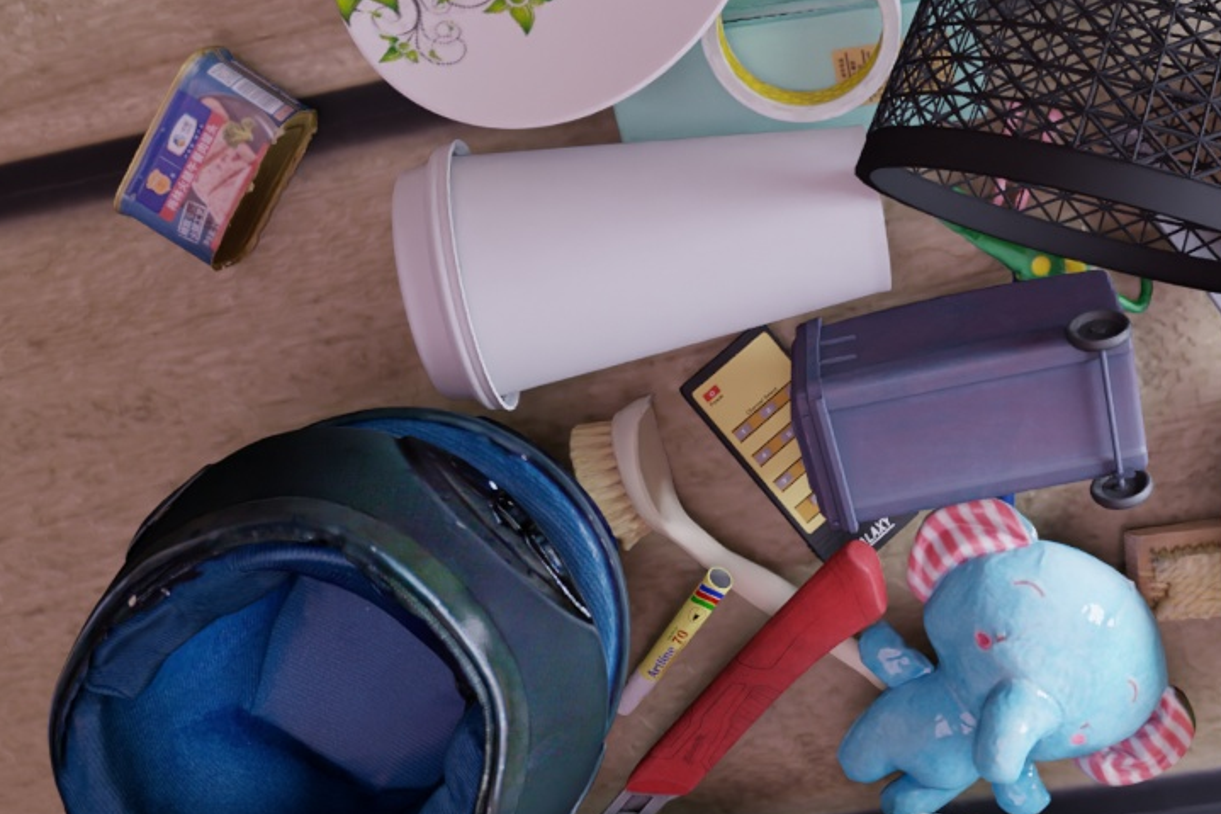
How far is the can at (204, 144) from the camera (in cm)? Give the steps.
Edges: (261, 75), (171, 241)
Real size parallel to the image plane ≈ 9.6 cm
Size in pixels = √((261 − 171)² + (241 − 75)²) = 189 px
Focal length ≈ 1560 px
Distance from the camera = focal length × real size ÷ size in pixels = 1560 × 9.6 ÷ 189 = 79.2 cm
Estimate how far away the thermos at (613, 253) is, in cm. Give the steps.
Edges: (396, 275), (864, 140)
Real size parallel to the image plane ≈ 23.7 cm
Size in pixels = √((864 − 396)² + (275 − 140)²) = 487 px
Distance from the camera = focal length × real size ÷ size in pixels = 1560 × 23.7 ÷ 487 = 75.9 cm
